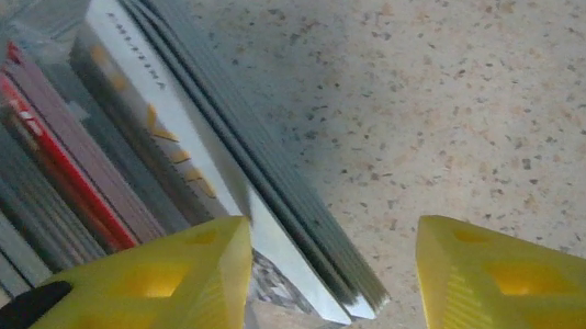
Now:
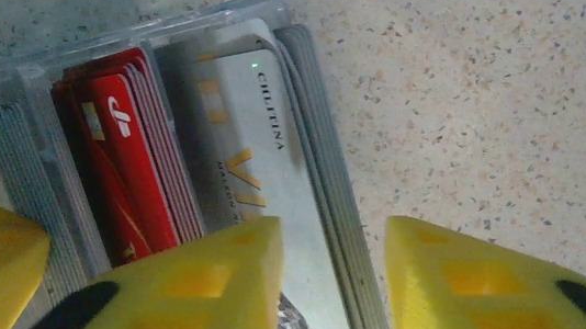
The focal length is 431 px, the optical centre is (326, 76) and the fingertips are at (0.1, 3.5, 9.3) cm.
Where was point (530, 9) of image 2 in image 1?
out of view
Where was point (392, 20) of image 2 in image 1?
out of view
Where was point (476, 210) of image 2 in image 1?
[512, 148]
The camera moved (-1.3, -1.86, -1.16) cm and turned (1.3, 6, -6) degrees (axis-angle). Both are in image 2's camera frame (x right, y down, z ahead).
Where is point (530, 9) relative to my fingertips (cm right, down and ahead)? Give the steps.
Same point in image 1: out of view, so can't triangulate
Depth ≈ 17.4 cm
Right of the camera = (x - centre x) · depth / focal length = (530 - 326) · 17.4 / 431 = 8.2 cm
Down from the camera = (y - centre y) · depth / focal length = (9 - 76) · 17.4 / 431 = -2.7 cm
Offset = (right, down, depth) - fingertips = (8.2, -2.7, 17.4) - (0.1, 3.5, 9.3) = (8.1, -6.2, 8.1) cm
If I closed now, would that point be between the fingertips? no
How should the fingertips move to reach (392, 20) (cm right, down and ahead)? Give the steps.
Same point in image 1: out of view, so can't triangulate
Depth ≈ 16.6 cm
Right of the camera = (x - centre x) · depth / focal length = (392 - 326) · 16.6 / 431 = 2.5 cm
Down from the camera = (y - centre y) · depth / focal length = (20 - 76) · 16.6 / 431 = -2.2 cm
Offset = (right, down, depth) - fingertips = (2.5, -2.2, 16.6) - (0.1, 3.5, 9.3) = (2.4, -5.7, 7.3) cm
If I closed now, would that point be between the fingertips? no
